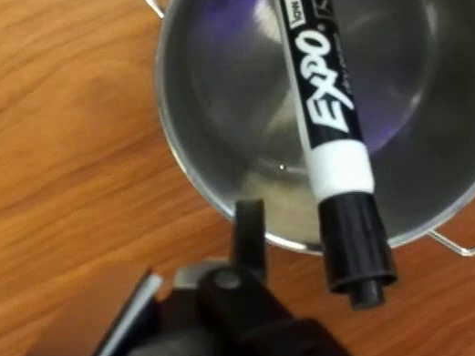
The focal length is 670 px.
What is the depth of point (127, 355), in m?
0.103
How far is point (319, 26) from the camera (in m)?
0.193
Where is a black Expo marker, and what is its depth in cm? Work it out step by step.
Position in the image: (357, 252)
Edge pixels: (298, 120), (355, 109)
Size in pixels = √((355 - 298)² + (120 - 109)²) = 58 px
Real size ≈ 1.6 cm
Depth = focal length · real size / size in pixels = 670 · 1.6 / 58 = 18.5 cm
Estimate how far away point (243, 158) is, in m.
0.243
